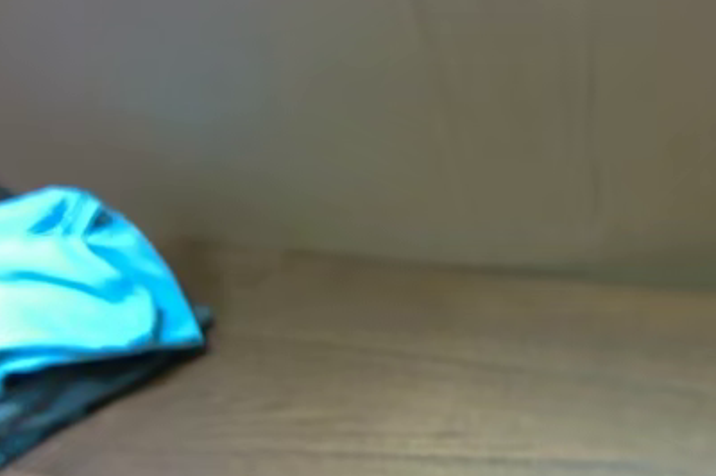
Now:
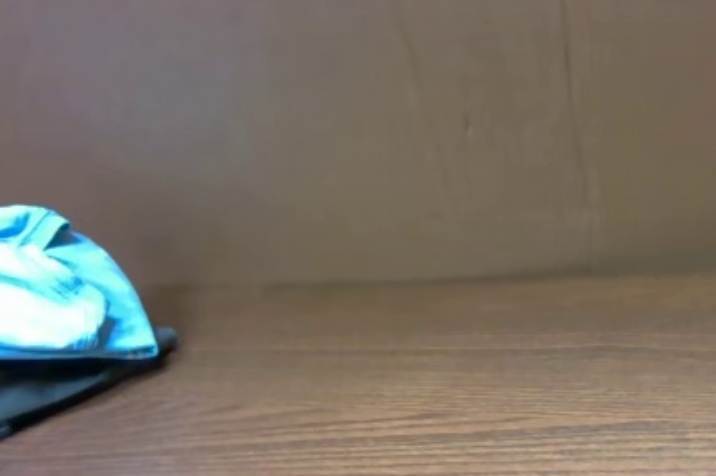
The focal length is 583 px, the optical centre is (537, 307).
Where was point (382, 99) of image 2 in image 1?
[407, 116]
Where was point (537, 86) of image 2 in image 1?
[559, 124]
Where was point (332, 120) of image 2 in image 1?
[356, 128]
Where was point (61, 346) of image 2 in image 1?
[125, 346]
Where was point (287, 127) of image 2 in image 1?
[312, 128]
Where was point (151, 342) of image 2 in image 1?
[195, 333]
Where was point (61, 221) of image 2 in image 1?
[95, 204]
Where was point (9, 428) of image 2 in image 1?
[84, 410]
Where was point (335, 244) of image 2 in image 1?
[355, 228]
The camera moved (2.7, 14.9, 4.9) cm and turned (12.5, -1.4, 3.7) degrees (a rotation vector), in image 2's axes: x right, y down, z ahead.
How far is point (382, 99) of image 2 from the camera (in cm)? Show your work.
Same point in image 1: (407, 116)
Lens distortion: small
Corrected for the turn = (407, 116) rotated by (-12.5, 1.4, -3.7) degrees = (420, 258)
Shift in y = 258 − 99 = 159 px
Pixels from centre = 258 − 307 = -49 px
Depth = (focal length × move down − pixels from centre × move ahead) ÷ shift = (583 × 14.9 − (-49) × 4.9) ÷ 159 = (8686.7 − (-240.1)) ÷ 159 = 8926.8 ÷ 159 = 56.1 cm
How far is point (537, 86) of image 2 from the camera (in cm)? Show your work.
Same point in image 1: (559, 124)
Lens distortion: small
Corrected for the turn = (559, 124) rotated by (-12.5, 1.4, -3.7) degrees = (565, 255)
Shift in y = 255 − 86 = 169 px
Pixels from centre = 255 − 307 = -52 px
Depth = (focal length × move down − pixels from centre × move ahead) ÷ shift = (583 × 14.9 − (-52) × 4.9) ÷ 169 = (8686.7 − (-254.8)) ÷ 169 = 8941.5 ÷ 169 = 52.9 cm
